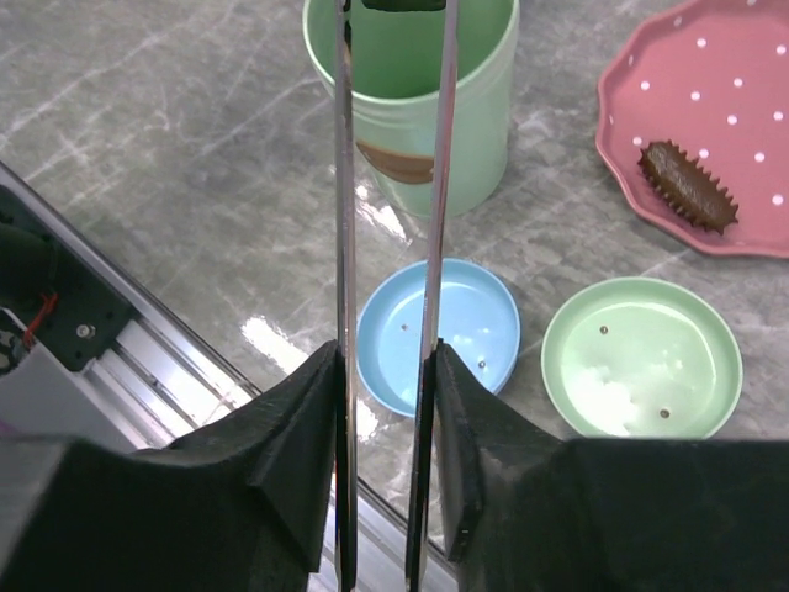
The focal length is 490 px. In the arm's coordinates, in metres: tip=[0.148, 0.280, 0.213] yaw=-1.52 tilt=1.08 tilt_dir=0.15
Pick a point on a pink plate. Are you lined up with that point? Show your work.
Pink plate: at (699, 77)
Going straight down, the gripper lands at: (453, 375)
Gap right in the picture ≈ 0.182 m
Gap up in the picture ≈ 0.210 m
Picture right, in the arm's axes = (cos(yaw), sin(yaw)) = (cos(-1.52), sin(-1.52)) = (0.051, -0.999)
Picture up, in the arm's axes = (-sin(yaw), cos(yaw)) = (0.999, 0.051)
Move = gap right × picture right + gap up × picture up = 0.182 × (0.051, -0.999) + 0.210 × (0.999, 0.051) = (0.219, -0.171) m
Target = tip + move = (0.148, 0.280) + (0.219, -0.171) = (0.367, 0.109) m
Length of the move = √(0.219² + (-0.171)²) = 0.278 m
Lined up (within 0.02 m)? 0.278 ≥ 0.02, so no
